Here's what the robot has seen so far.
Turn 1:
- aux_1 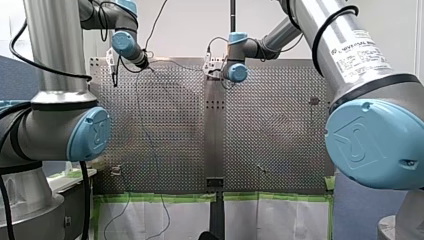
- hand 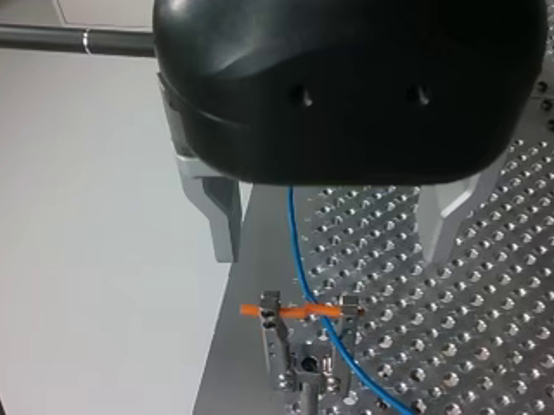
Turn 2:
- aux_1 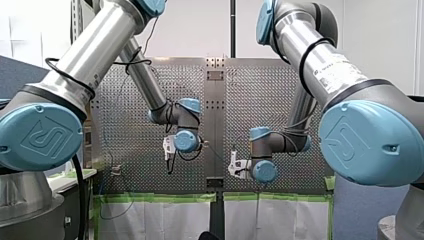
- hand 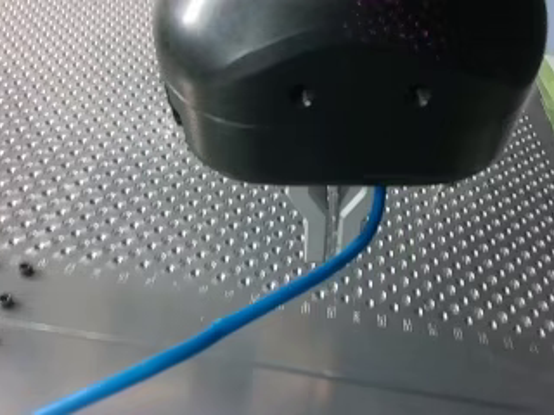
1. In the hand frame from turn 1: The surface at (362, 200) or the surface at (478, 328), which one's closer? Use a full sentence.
In the depth comparison of the surface at (478, 328) and the surface at (362, 200), the closer one is the surface at (478, 328).
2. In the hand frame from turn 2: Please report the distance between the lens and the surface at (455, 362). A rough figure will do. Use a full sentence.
The photo places the surface at (455, 362) at a depth of 38cm.
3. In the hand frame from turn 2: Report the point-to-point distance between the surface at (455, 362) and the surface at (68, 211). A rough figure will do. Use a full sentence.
As the crow flies, the surface at (455, 362) to the surface at (68, 211) is 33cm.
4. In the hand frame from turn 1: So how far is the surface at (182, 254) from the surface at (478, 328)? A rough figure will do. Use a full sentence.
Taking depth into account, the surface at (182, 254) and the surface at (478, 328) are 86cm apart.
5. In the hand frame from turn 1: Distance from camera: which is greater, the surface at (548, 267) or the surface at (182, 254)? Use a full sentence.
Between the surface at (548, 267) and the surface at (182, 254), the object deeper in the scene is the surface at (182, 254).
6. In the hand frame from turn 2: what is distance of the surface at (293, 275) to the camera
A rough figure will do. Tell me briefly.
The camera is separated from the surface at (293, 275) by 42cm.
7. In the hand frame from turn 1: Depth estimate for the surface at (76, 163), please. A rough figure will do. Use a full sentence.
The camera sees the surface at (76, 163) at a depth of 144cm.
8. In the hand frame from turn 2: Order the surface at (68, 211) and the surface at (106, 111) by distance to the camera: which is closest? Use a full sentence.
In the depth comparison of the surface at (68, 211) and the surface at (106, 111), the closer one is the surface at (68, 211).
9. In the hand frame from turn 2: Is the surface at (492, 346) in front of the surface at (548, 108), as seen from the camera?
yes
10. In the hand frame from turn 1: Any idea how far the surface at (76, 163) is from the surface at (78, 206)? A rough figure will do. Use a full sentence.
In the real scene, the surface at (76, 163) and the surface at (78, 206) are separated by 16cm, point to point.
